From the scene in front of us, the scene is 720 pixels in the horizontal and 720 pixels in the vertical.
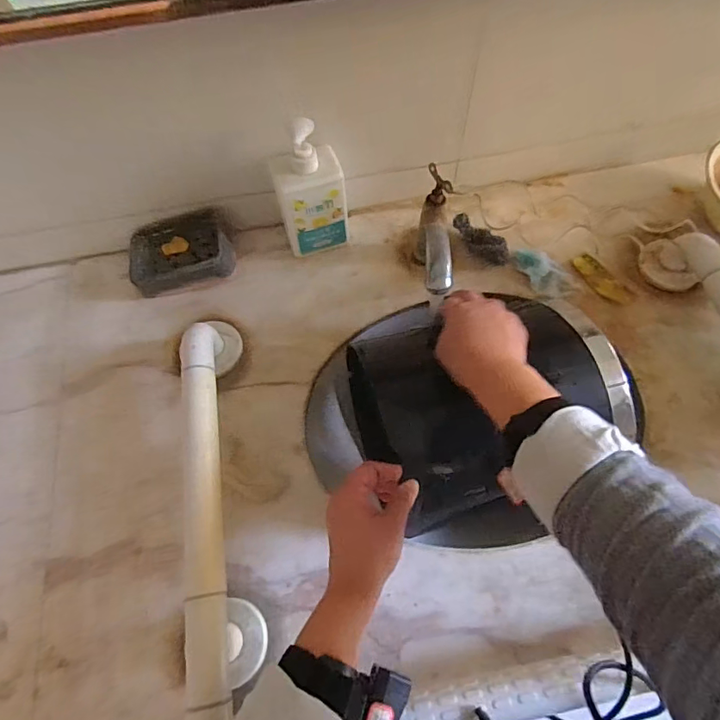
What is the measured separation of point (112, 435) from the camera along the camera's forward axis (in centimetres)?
55.1

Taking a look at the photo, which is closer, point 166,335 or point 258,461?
point 258,461

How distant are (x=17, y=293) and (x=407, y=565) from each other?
1.956 feet

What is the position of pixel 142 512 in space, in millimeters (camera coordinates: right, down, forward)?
(-233, 163, 513)

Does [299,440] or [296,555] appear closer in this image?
[296,555]

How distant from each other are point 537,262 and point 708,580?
1.501ft

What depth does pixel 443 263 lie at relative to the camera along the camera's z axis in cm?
51.8

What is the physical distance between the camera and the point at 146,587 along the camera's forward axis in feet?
1.573

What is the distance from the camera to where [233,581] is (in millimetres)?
472

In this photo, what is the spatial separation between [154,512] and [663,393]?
0.589 m

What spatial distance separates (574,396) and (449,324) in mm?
142

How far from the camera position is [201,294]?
62.3cm

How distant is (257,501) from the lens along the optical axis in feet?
1.648

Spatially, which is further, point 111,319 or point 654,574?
point 111,319

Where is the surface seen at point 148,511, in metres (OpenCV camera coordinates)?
(-0.227, 0.162, 0.514)

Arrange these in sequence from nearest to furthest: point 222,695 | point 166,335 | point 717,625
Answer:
point 717,625 < point 222,695 < point 166,335

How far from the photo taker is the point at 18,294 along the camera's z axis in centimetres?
62.6

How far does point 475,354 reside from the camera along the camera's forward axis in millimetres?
412

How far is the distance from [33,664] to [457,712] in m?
0.397

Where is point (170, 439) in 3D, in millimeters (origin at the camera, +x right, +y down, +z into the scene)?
(-221, 93, 557)

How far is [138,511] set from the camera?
51.3cm

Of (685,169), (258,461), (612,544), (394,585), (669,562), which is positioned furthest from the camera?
(685,169)

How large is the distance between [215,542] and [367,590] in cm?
15.5
